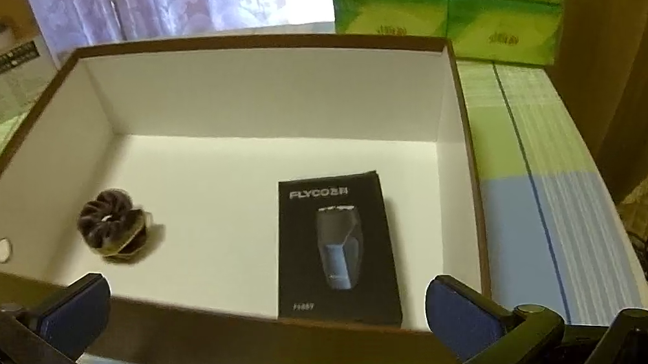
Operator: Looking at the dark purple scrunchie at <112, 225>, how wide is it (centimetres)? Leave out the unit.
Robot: 5.9
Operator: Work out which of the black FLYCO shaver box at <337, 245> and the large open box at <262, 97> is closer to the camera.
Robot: black FLYCO shaver box
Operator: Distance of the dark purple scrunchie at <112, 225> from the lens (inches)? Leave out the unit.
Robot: 15.0
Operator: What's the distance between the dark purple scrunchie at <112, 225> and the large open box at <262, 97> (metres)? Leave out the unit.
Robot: 0.176
